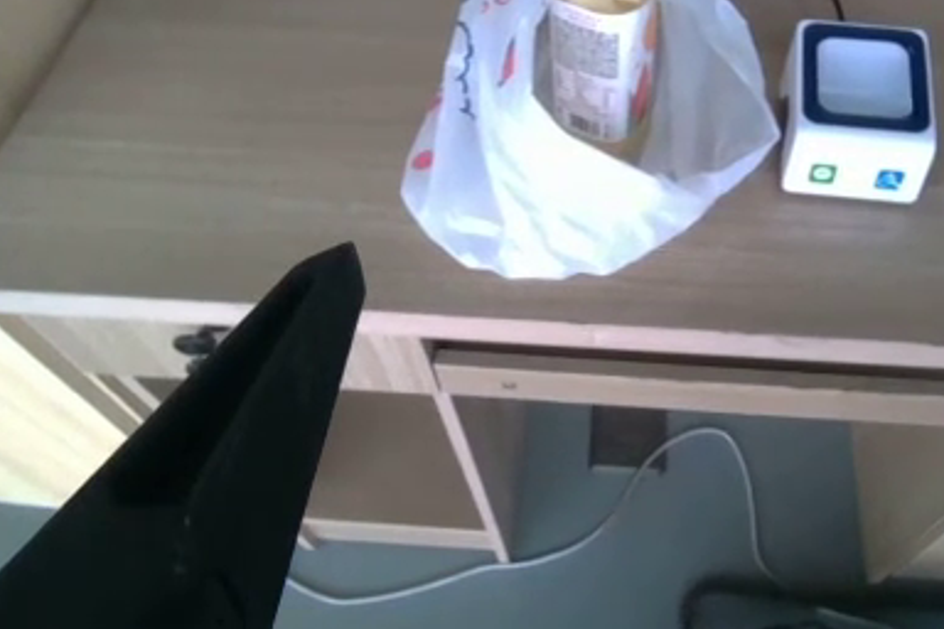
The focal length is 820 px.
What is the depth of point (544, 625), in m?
1.087
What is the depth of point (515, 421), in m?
1.073
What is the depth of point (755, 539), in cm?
114.8
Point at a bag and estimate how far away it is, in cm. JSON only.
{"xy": [529, 202], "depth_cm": 47.5}
